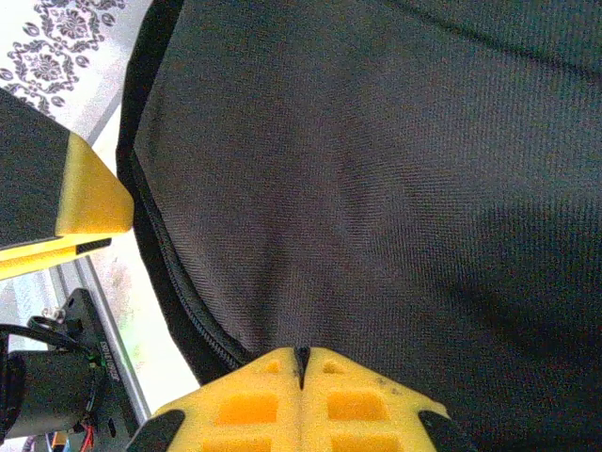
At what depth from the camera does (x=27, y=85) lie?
1.420 ft

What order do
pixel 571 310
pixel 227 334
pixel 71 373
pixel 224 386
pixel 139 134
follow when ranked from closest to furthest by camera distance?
pixel 224 386 → pixel 571 310 → pixel 227 334 → pixel 139 134 → pixel 71 373

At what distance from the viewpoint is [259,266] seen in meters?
0.146

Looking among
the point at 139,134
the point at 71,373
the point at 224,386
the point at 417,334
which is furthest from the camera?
the point at 71,373

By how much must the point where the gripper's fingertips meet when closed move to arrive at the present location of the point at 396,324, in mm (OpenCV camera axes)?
(32, -3, 32)

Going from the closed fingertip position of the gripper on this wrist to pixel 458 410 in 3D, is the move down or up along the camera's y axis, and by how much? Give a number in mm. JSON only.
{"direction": "down", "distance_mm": 20}

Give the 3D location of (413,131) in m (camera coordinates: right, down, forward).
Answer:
(0.037, -0.033, 0.122)

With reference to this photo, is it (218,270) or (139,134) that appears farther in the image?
(139,134)

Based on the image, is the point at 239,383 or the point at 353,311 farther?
the point at 353,311

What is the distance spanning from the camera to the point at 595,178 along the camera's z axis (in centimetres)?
9.8

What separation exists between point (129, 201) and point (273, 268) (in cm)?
6.4

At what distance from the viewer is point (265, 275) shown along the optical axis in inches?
5.69

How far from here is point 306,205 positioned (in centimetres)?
14.6

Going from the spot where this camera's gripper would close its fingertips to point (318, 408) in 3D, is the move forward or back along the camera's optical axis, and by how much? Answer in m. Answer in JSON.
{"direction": "back", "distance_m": 0.029}

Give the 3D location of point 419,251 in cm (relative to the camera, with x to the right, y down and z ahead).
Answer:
(3.9, 0.7, 12.2)

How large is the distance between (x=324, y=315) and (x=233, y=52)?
0.386ft

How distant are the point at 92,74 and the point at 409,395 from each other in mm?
537

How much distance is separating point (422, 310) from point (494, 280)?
0.079 ft

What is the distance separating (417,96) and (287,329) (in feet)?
0.309

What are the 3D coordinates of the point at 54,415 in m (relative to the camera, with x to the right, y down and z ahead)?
(-0.188, 0.141, 0.278)

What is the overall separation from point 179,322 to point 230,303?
25mm

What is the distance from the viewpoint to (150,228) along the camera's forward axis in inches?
6.30

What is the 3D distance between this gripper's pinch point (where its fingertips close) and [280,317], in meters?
0.048

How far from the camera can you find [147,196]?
16.3 centimetres

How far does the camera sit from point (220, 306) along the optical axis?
5.71 inches

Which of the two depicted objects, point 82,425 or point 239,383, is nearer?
point 239,383

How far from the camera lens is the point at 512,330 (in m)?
0.109
